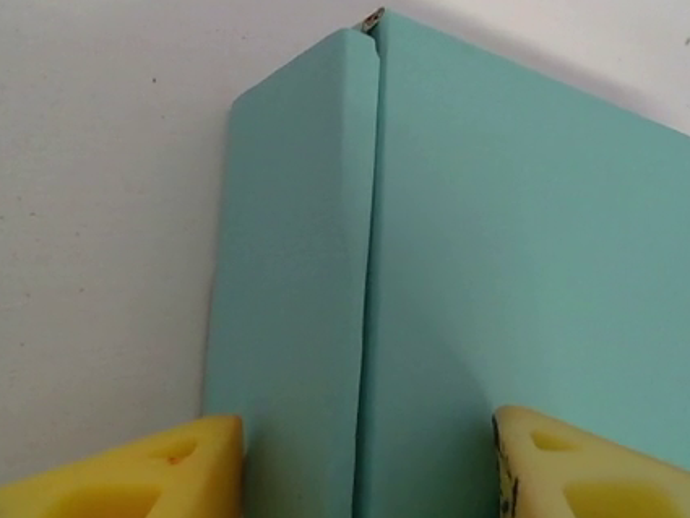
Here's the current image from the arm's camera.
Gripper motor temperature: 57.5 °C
Guess how far the box at pixel (570,262) is from the lens. I need it in mm. No need to be exact. Digits only.
110
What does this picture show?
A teal, box-like object sits on a pale surface, with two yellow gripper fingers reaching in from the bottom of the view.
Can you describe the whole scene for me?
A pale, whitish surface with a few small dark specks fills the background. On it is a teal object with flat faces and a long seam running down it, looking like a cardboard box. Two yellow gripper fingers with cut-out openings show at the bottom, one on the left and one on the right.
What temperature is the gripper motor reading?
57.5 °C
How far off is the point at (346,515) from the point at (367,286) in mm? No need to be exact. Digits only.
28
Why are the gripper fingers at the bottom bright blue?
They aren't blue; the gripper fingers are yellow.
